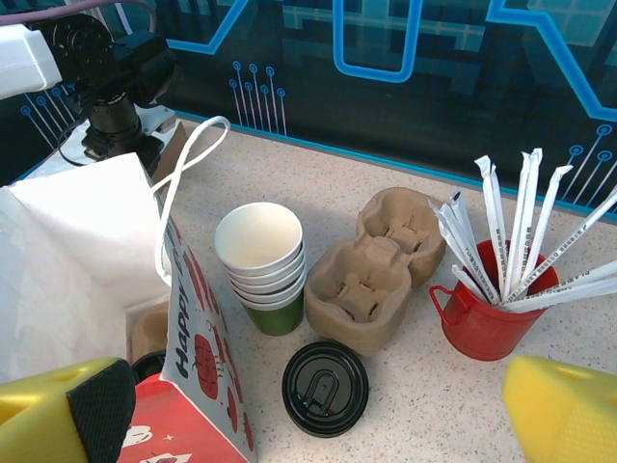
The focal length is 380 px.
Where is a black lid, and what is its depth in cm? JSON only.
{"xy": [327, 389], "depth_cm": 39.7}
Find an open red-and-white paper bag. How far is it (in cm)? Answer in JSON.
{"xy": [92, 261], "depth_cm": 38.6}
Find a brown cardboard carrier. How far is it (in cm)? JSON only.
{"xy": [378, 273], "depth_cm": 43.5}
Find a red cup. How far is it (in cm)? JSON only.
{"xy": [482, 323], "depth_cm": 39.2}
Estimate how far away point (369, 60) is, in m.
0.60
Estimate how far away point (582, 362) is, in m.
0.44
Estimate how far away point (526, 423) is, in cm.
8.4
